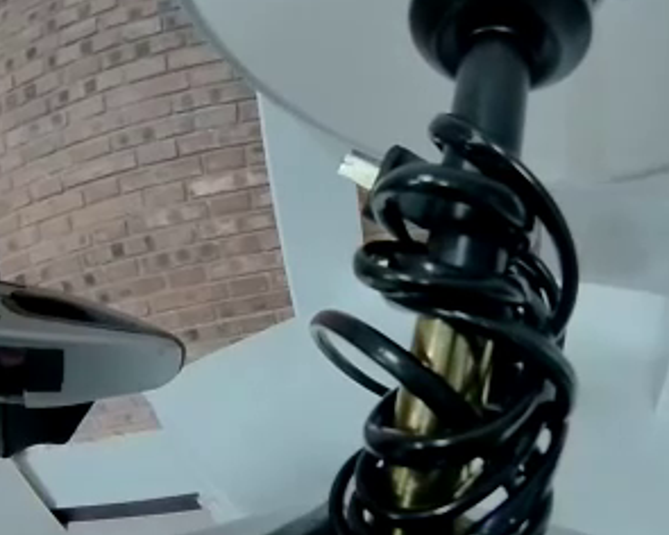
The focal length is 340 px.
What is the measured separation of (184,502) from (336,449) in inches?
42.78

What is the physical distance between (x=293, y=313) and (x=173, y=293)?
0.358m

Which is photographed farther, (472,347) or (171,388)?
(171,388)

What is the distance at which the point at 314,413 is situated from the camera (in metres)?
0.420

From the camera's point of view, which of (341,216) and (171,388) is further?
(341,216)

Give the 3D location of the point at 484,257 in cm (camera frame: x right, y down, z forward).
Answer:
(3.5, -0.3, 7.6)

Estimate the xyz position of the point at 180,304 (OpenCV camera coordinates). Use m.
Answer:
(-0.457, 0.098, 0.998)

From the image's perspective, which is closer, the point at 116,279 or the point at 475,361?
the point at 475,361

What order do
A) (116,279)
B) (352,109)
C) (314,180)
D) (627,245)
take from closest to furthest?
(352,109)
(627,245)
(314,180)
(116,279)

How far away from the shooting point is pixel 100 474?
3.353ft

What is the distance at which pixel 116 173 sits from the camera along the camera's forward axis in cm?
91.1

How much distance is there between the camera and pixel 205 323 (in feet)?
3.333

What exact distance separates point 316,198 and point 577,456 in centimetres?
69.6

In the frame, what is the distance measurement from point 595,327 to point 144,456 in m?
1.372

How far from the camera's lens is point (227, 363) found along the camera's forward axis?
2.012ft

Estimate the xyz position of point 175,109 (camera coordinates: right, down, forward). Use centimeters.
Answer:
(-42.5, -42.6, 89.5)

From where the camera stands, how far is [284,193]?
0.734 m

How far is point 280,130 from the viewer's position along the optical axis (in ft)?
2.348

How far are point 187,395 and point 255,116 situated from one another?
0.718 metres

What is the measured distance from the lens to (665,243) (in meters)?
0.410

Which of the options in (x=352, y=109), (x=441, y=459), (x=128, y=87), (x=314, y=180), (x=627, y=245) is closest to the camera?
(x=441, y=459)

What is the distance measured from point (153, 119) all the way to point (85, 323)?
0.938 meters

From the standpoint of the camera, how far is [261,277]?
1006 millimetres
